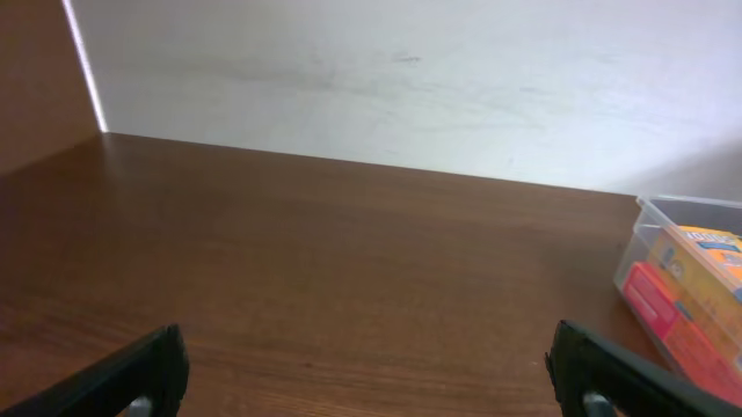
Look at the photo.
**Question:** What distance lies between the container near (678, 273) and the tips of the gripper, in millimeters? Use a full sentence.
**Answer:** The straight-line distance between the gripper tips and the container near (678, 273) is 349 millimeters.

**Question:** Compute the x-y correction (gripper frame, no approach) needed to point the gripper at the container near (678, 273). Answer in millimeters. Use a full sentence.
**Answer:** The in-plane displacement from the gripper axis to the container near (678, 273) amounts to 264 millimeters right and 120 millimeters down.

